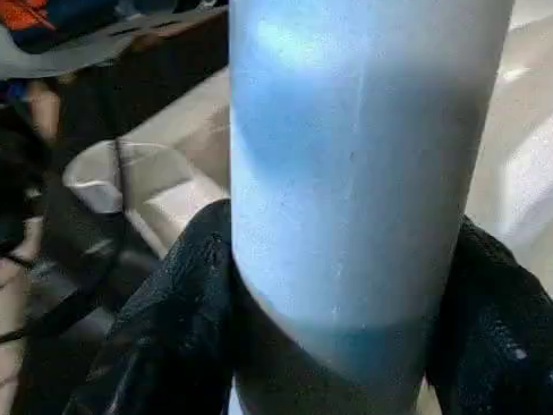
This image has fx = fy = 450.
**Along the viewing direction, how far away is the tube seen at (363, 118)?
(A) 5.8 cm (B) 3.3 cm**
A

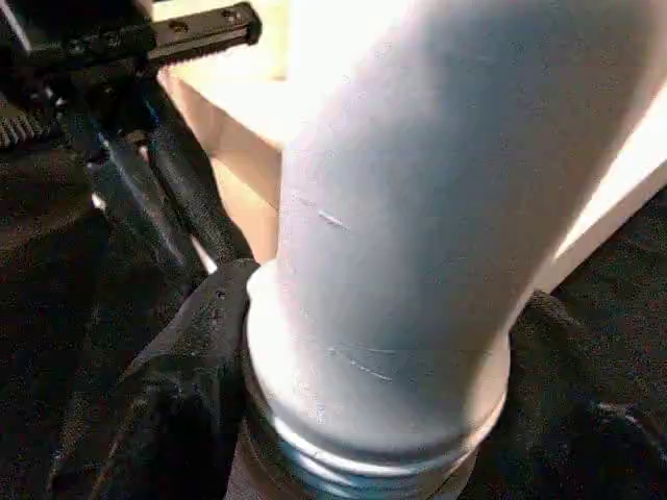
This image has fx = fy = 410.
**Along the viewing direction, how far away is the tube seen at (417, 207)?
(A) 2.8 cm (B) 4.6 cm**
B

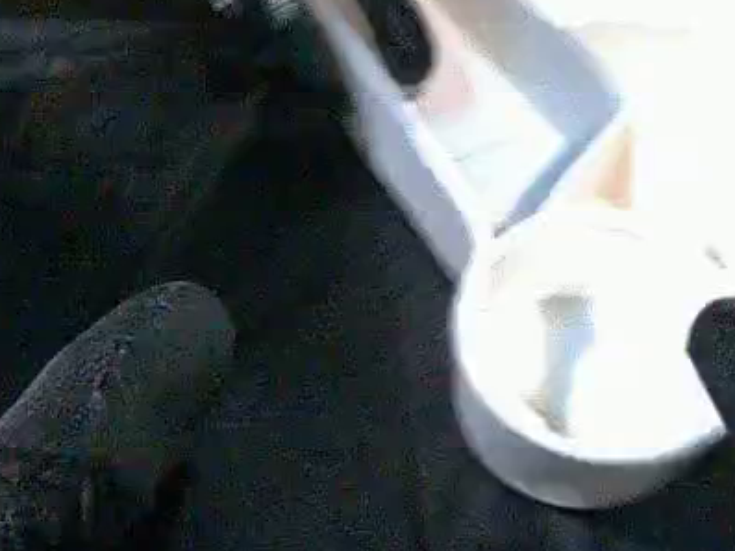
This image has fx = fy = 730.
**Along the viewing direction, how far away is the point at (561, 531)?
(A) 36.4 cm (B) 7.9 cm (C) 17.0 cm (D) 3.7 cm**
C

